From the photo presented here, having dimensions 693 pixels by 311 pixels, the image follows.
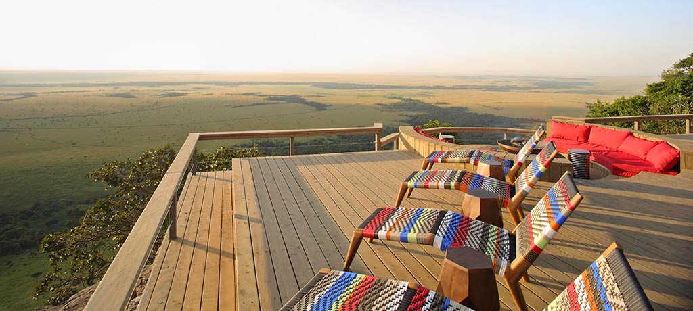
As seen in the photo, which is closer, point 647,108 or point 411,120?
point 647,108

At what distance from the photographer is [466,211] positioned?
2838mm

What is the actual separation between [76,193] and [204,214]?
34684 millimetres

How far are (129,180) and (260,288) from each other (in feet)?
53.6

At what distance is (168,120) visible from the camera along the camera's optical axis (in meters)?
57.8

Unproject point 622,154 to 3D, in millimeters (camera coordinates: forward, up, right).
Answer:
(5973, 16, 4229)

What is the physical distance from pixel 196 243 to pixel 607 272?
2807mm

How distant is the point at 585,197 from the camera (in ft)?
12.5

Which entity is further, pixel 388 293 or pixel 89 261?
pixel 89 261

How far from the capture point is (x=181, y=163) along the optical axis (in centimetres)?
322

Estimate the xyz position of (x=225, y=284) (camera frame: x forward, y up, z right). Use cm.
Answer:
(245, -81, -76)

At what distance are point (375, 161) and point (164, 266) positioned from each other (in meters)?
3.51

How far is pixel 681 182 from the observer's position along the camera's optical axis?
14.1ft

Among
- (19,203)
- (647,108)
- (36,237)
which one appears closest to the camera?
(647,108)

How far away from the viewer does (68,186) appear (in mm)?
33625

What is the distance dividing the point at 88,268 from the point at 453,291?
14.1 metres

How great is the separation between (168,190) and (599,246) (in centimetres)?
295

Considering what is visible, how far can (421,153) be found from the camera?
592 cm

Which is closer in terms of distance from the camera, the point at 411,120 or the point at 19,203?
the point at 19,203

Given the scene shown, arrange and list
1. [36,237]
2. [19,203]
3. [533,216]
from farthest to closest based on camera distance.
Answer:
[19,203]
[36,237]
[533,216]

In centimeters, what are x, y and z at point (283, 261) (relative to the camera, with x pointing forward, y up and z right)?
(256, -70, -41)

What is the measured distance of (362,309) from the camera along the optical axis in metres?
1.57

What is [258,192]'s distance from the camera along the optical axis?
4.14 metres
